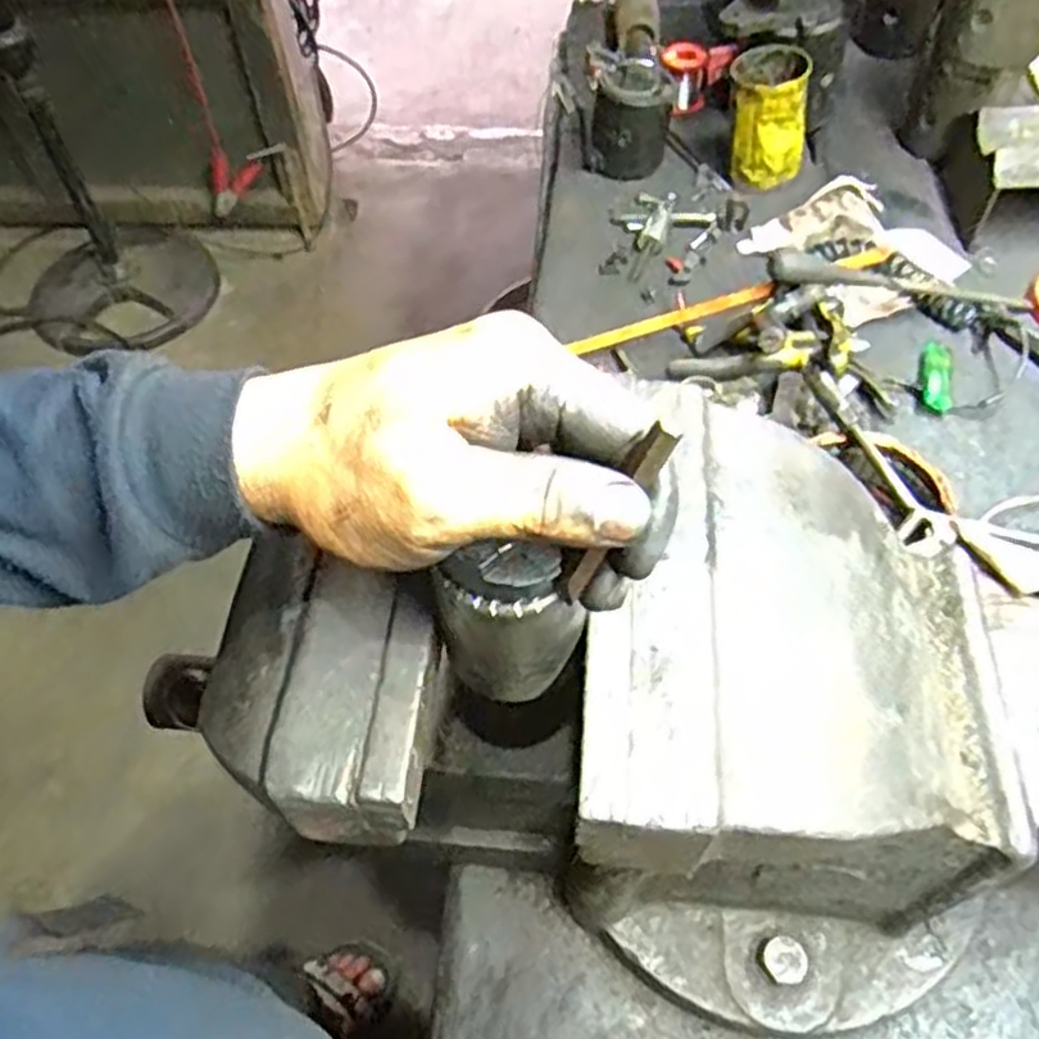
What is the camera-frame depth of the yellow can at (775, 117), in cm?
88.6
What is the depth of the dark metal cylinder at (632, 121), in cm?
92.4
